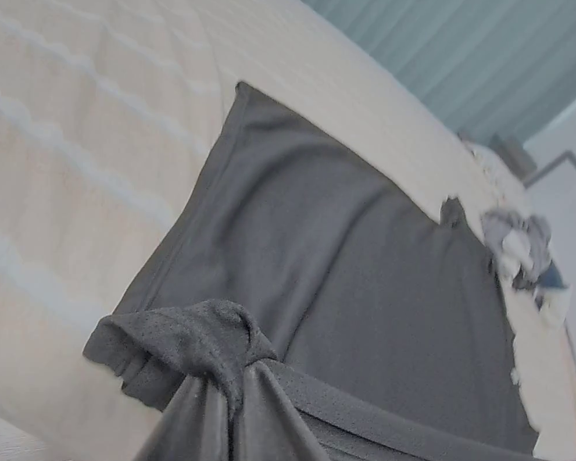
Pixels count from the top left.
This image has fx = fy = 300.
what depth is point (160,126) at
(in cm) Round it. 21 cm
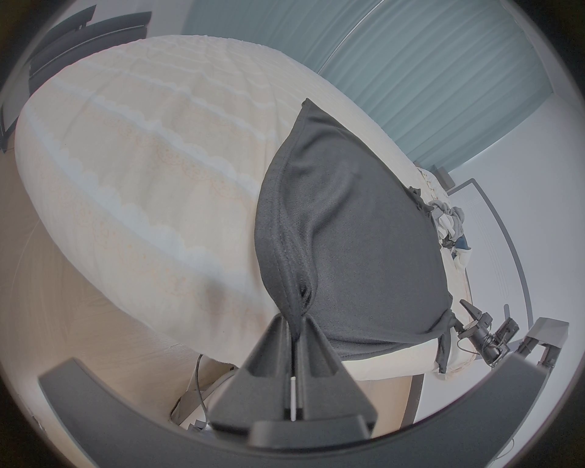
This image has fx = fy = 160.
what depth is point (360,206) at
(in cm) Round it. 21 cm
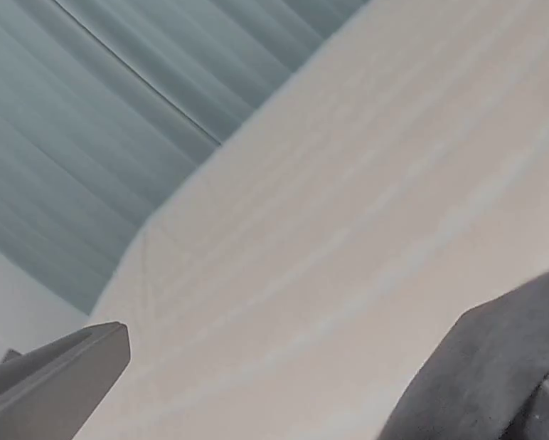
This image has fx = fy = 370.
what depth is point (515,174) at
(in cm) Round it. 20 cm
